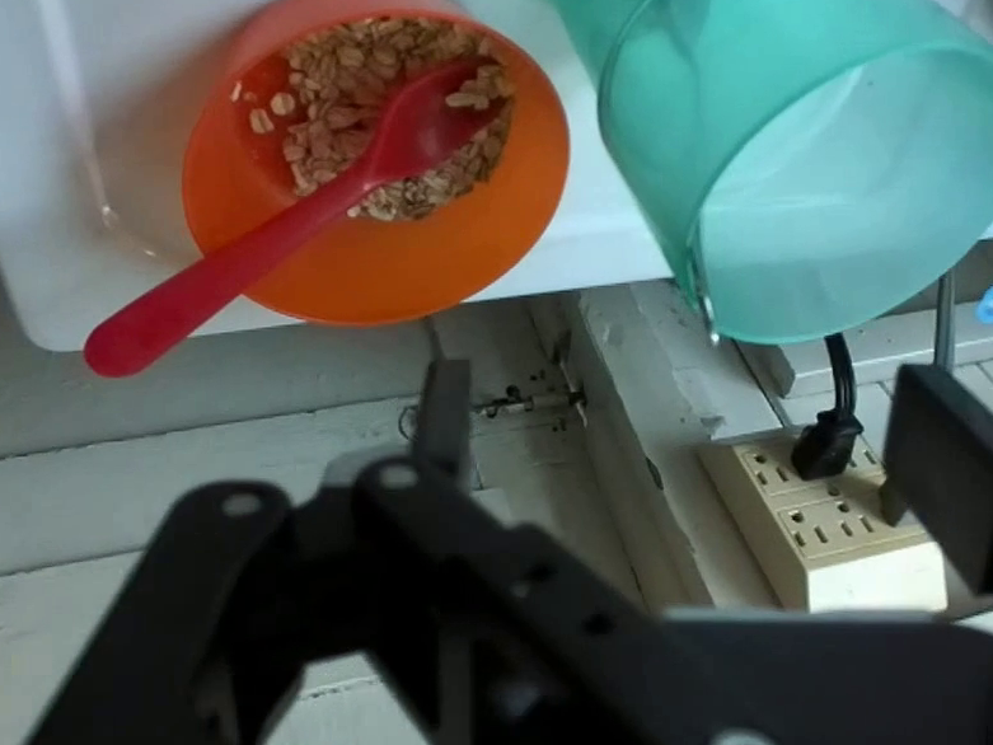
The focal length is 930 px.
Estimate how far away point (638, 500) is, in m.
0.56
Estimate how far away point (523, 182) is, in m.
0.32
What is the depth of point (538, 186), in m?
0.31
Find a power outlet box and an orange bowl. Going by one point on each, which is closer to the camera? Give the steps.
Power outlet box: at (847, 561), depth ≈ 46.2 cm
Orange bowl: at (383, 271), depth ≈ 33.3 cm
Depths: 33.3 < 46.2
Closer to the camera: orange bowl
